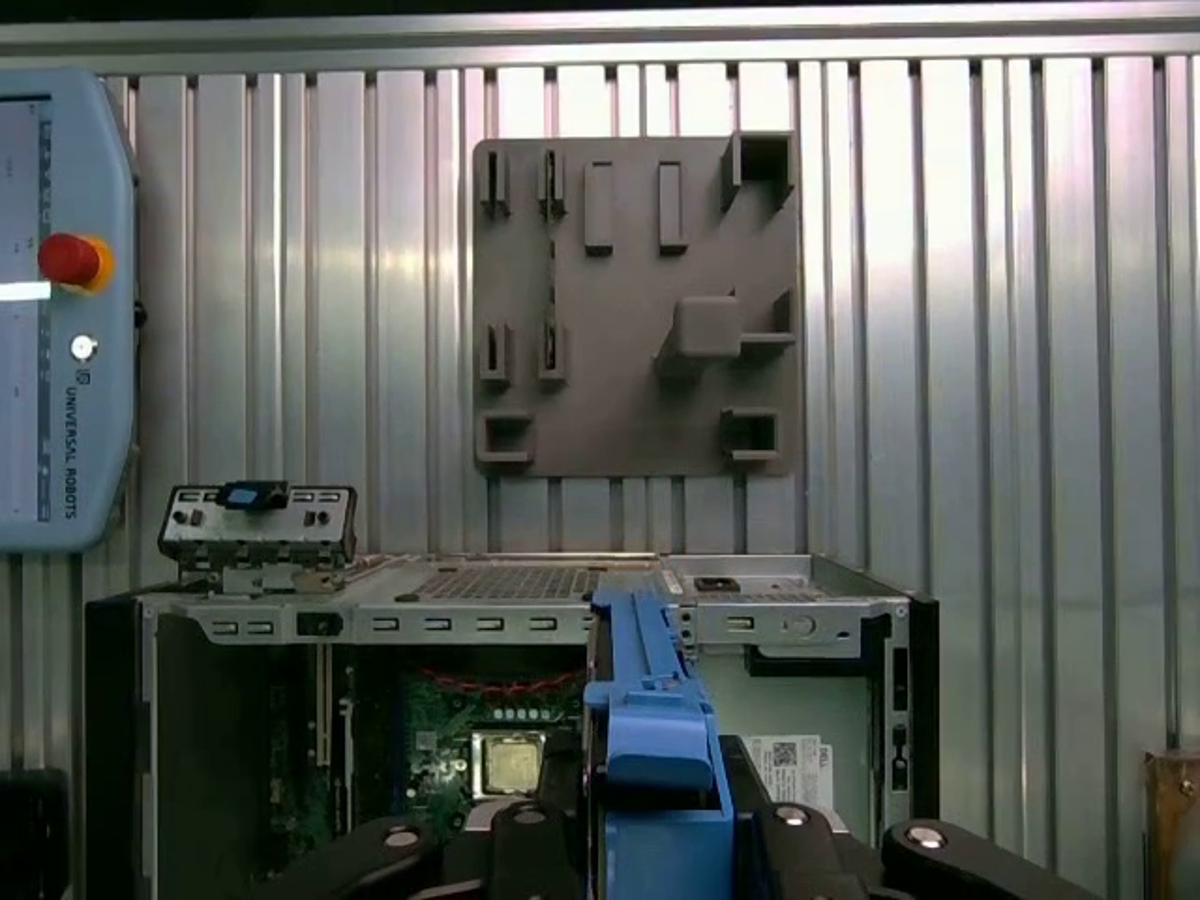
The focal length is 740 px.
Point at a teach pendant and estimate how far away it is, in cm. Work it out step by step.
Position in the image: (57, 299)
Edge pixels: (69, 70), (69, 552)
Apparent size = 552 - 70 = 482 px
Actual size ≈ 29.2 cm
Distance = focal length * actual size / apparent size = 740 * 29.2 / 482 = 44.8 cm
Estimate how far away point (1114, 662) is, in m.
0.478
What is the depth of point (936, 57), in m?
0.481
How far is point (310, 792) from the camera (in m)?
0.462
